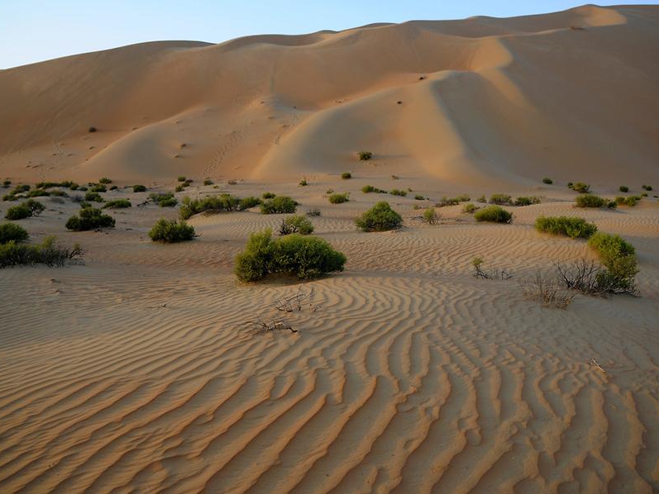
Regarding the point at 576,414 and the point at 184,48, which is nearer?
the point at 576,414

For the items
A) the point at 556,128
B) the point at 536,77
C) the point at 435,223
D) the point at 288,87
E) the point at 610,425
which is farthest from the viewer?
the point at 288,87

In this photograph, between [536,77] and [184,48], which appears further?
[184,48]

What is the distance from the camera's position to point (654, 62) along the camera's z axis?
52.2 meters

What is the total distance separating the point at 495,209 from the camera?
49.5 ft

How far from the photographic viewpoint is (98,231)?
14755mm

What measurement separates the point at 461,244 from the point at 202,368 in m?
8.97

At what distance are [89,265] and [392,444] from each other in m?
8.65

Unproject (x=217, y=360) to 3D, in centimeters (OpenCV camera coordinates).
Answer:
(-101, 103, 415)

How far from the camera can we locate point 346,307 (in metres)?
5.84

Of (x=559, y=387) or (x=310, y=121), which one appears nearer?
(x=559, y=387)

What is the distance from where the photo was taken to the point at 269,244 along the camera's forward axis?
325 inches

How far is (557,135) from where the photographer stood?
37.9 metres

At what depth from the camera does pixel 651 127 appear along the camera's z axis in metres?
40.5

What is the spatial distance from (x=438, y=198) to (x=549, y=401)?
23.1 m

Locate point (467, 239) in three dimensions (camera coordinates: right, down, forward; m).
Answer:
(3.75, -0.21, 12.33)

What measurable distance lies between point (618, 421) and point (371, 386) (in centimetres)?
183

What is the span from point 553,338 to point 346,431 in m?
2.98

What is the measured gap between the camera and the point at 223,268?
1004 cm

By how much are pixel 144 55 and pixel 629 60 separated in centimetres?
6355

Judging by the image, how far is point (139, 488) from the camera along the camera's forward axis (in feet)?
8.59

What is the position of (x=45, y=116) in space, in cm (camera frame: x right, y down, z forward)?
(-3342, -1545, 5450)

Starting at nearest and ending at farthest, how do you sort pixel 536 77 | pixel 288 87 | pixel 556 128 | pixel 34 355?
1. pixel 34 355
2. pixel 556 128
3. pixel 536 77
4. pixel 288 87
